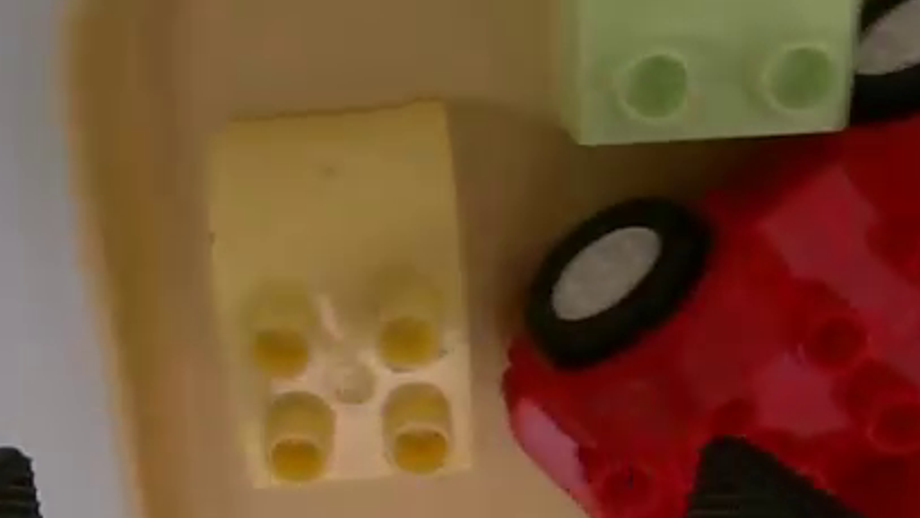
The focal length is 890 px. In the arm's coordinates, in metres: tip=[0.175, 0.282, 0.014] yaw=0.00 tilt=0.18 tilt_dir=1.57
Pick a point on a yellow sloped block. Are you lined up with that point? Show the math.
Yellow sloped block: at (344, 295)
Going straight down, the gripper lands at: (367, 399)
Error right in the image: about -0.003 m
Error up in the image: about 0.014 m
Image right, in the arm's axes = (cos(yaw), sin(yaw)) = (cos(0.00), sin(0.00)) = (1.000, 0.000)
Image up, in the arm's axes = (-sin(yaw), cos(yaw)) = (0.000, 1.000)
Move = error right * image right + error up * image up = -0.003 * (1.000, 0.000) + 0.014 * (0.000, 1.000) = (-0.003, 0.014) m
Target = tip + move = (0.175, 0.282) + (-0.003, 0.014) = (0.172, 0.296) m
Distance to move = sqrt((-0.003)^2 + 0.014^2) = 0.014 m
Lined up (within 0.02 m)? 0.014 < 0.02, so yes
